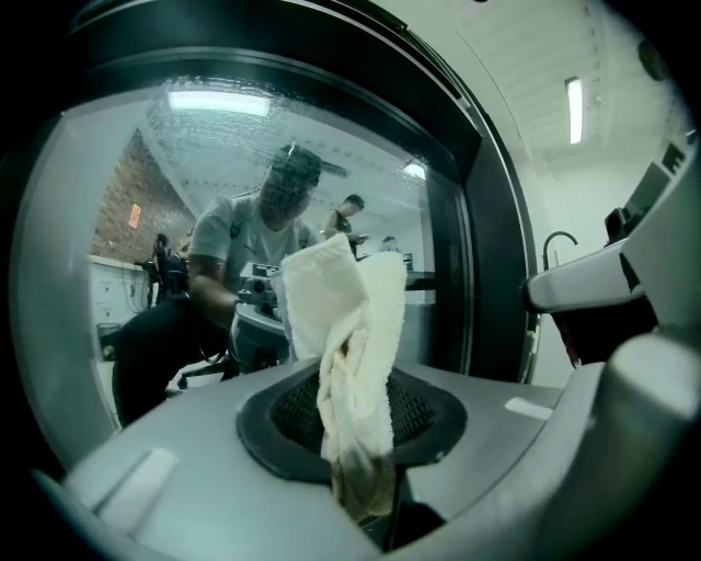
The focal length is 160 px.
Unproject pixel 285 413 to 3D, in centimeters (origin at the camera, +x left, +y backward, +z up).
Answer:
(3.1, -6.4, -6.6)

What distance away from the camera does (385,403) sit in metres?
0.083

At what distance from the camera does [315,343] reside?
0.332 ft

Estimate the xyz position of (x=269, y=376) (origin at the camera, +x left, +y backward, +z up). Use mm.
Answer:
(40, -71, -49)

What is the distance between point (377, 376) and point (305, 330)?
0.172ft

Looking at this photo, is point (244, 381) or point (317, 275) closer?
point (244, 381)

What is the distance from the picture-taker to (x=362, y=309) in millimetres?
96

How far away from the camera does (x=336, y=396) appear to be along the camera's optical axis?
82 mm

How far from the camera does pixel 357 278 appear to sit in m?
0.099

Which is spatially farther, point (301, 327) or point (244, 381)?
point (301, 327)

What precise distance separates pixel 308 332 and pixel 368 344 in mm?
40

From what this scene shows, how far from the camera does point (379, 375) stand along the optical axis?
0.268 ft

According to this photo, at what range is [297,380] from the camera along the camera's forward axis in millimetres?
74

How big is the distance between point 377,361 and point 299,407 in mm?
50

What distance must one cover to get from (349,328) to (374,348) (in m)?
0.018

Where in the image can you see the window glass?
[208,163]

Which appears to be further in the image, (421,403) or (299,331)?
(299,331)

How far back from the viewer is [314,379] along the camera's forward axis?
0.287ft
